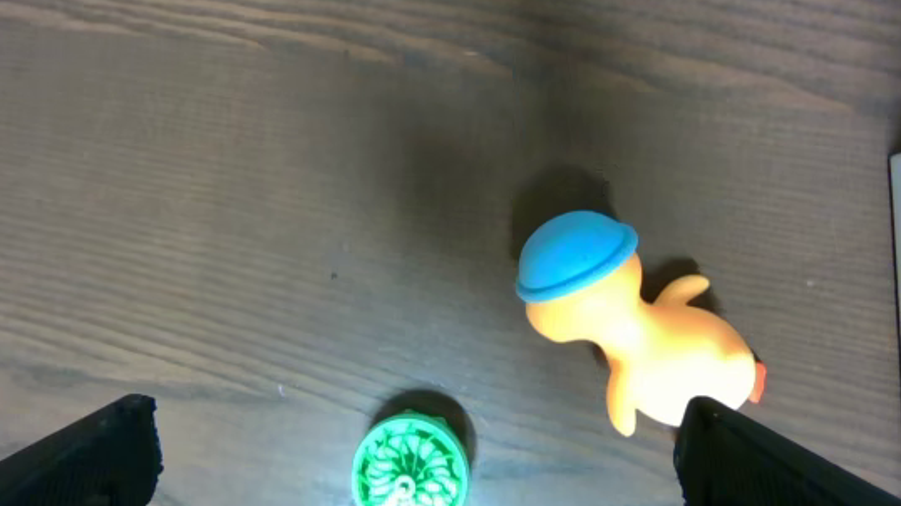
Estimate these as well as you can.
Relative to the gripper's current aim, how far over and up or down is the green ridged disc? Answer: right 0.1 cm / down 12.1 cm
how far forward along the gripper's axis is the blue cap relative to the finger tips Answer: 11.7 cm
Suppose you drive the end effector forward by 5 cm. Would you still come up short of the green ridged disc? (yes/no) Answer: yes
